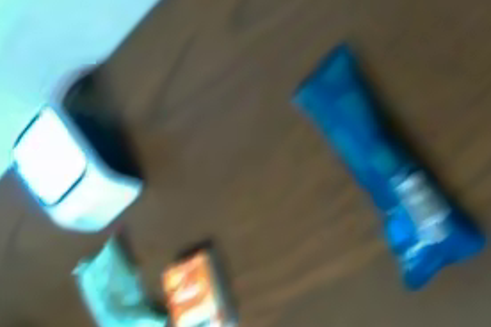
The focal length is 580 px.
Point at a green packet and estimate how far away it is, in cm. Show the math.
Location: (128, 320)
Endpoints: (96, 321), (143, 292)
Apparent size = sqrt((143 - 96)^2 + (321 - 292)^2) = 55 px
Real size: about 5.7 cm
Distance from the camera = focal length * real size / apparent size = 580 * 5.7 / 55 = 60.1 cm
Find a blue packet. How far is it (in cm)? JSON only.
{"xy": [433, 231], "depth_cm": 39.7}
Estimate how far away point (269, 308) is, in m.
0.516
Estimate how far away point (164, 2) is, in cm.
60.2
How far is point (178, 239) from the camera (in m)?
0.585
